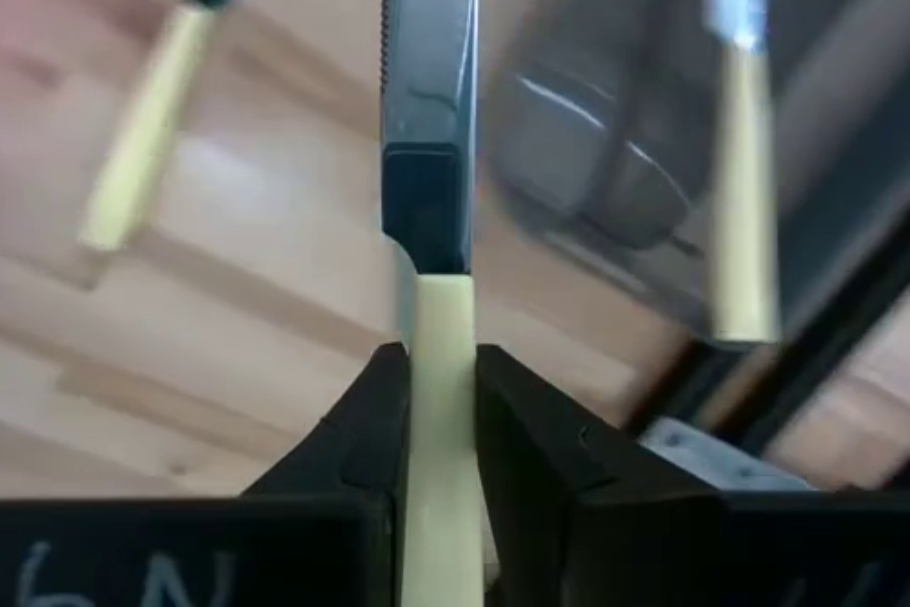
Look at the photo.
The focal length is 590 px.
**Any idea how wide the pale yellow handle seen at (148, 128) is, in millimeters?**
23 millimeters.

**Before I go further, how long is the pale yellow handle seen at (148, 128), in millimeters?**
113 millimeters.

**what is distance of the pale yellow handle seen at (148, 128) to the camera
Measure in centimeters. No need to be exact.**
25 centimeters.

